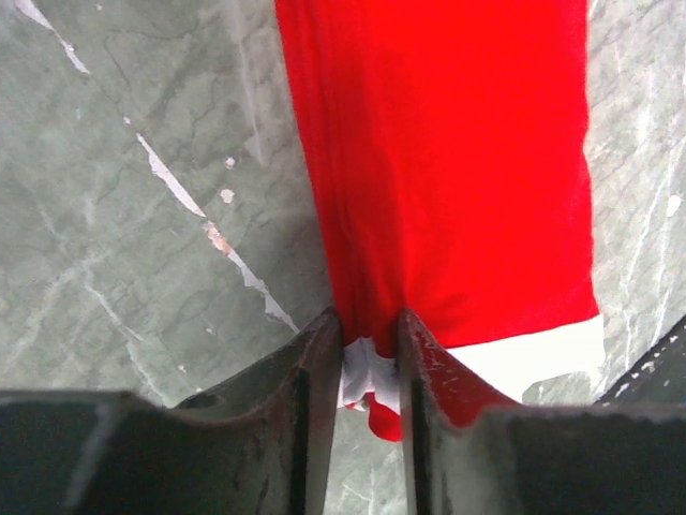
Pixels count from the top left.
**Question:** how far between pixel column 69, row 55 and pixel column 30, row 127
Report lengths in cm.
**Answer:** 1.8 cm

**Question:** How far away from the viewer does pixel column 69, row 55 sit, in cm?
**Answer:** 10.8 cm

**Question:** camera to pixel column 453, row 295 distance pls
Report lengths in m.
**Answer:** 0.152 m

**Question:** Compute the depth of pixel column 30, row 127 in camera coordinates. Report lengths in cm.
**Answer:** 10.9 cm

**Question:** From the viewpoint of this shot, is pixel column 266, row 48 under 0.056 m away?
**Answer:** no

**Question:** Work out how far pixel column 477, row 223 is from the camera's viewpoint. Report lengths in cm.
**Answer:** 14.9 cm

